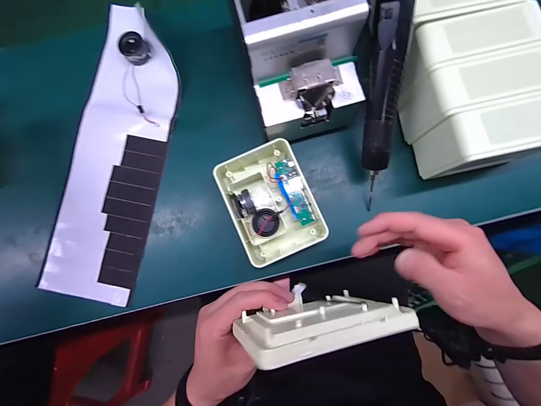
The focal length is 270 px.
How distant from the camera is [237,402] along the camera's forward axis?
0.956ft

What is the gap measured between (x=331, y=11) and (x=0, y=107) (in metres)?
0.49

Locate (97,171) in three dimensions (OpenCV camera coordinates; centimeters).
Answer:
(-27.7, -5.0, 42.9)

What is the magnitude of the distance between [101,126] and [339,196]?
1.253 ft

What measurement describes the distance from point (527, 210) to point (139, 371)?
1.17m

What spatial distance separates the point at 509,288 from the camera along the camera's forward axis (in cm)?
21.0

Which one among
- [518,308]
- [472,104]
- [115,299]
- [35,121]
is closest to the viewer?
[518,308]

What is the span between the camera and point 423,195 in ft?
1.24

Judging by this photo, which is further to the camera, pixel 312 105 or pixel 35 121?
pixel 35 121

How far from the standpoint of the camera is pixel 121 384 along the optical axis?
87.5cm

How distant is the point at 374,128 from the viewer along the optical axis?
320 mm

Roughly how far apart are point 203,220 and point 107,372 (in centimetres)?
77.5

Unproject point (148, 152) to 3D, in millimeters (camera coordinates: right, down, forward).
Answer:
(-181, -74, 394)

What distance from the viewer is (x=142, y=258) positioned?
0.38m

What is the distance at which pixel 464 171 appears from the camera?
0.38 metres

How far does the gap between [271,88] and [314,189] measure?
0.15 meters

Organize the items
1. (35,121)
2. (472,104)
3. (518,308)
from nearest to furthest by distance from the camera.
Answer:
(518,308)
(472,104)
(35,121)

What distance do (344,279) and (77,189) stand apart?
445 mm

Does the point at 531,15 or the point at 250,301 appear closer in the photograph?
the point at 250,301

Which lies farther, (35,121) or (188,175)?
(35,121)

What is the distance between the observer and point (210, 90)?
39.4cm

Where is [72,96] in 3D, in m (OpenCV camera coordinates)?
(-0.364, -0.195, 0.489)

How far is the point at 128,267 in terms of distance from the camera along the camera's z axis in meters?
0.38
